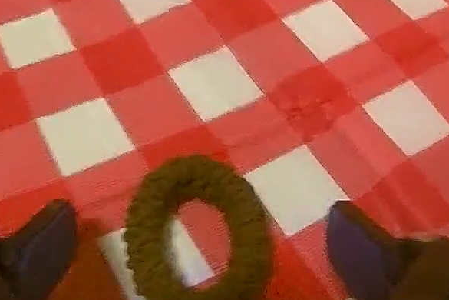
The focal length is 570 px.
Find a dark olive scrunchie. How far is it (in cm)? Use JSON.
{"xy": [186, 179], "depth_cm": 18.3}
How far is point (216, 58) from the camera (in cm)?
22.6
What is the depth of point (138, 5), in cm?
24.6
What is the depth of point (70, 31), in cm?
23.3
